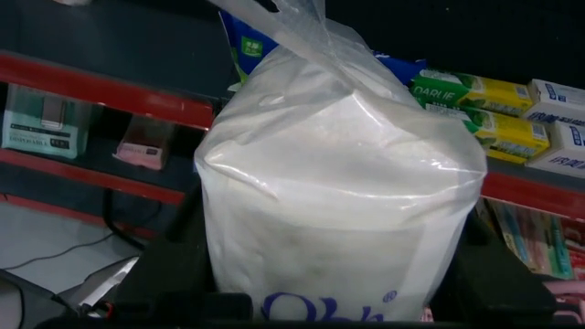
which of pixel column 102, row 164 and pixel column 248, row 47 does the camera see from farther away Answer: pixel column 102, row 164
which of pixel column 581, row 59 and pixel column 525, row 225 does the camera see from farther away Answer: pixel column 525, row 225
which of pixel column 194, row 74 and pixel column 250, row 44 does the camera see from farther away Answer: pixel column 194, row 74
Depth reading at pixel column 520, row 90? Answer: 386 mm
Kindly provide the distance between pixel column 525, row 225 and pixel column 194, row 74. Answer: 855 mm
